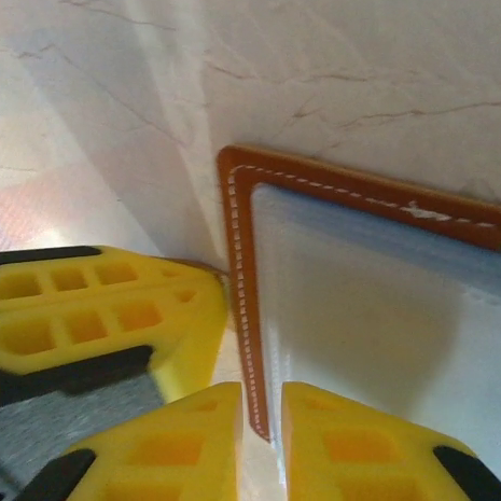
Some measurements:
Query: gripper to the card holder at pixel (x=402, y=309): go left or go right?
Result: right
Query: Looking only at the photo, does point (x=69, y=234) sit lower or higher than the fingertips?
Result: higher
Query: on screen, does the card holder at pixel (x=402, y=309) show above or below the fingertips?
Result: above
